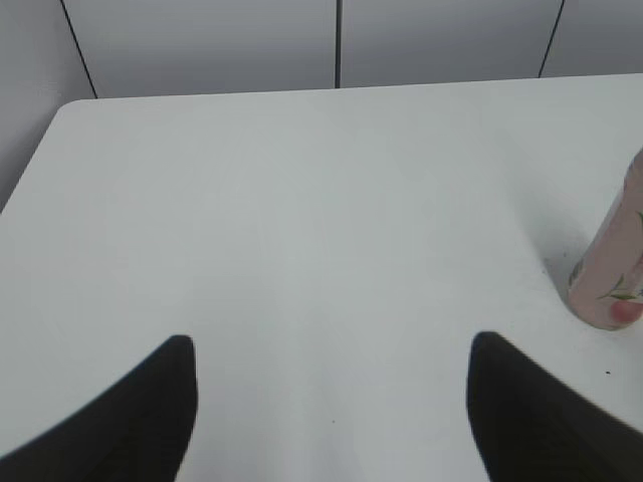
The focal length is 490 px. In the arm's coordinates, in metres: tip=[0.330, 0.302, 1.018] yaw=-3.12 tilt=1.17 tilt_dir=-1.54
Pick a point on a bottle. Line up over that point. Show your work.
Bottle: pixel (613, 265)
Going straight down, the gripper lands: below the image
Error right in the image: about 0.207 m
Error up in the image: about 0.184 m
Image right, in the arm's axes = (cos(yaw), sin(yaw)) = (cos(-3.12), sin(-3.12)) = (-1.000, -0.022)
Image up, in the arm's axes = (-sin(yaw), cos(yaw)) = (0.022, -1.000)
Move = error right * image right + error up * image up = 0.207 * (-1.000, -0.022) + 0.184 * (0.022, -1.000) = (-0.203, -0.189) m
Target = tip + move = (0.330, 0.302) + (-0.203, -0.189) = (0.127, 0.113) m
Length of the move = sqrt((-0.203)^2 + (-0.189)^2) = 0.277 m
Already lined up (within 0.02 m)? 0.277 >= 0.02, so no
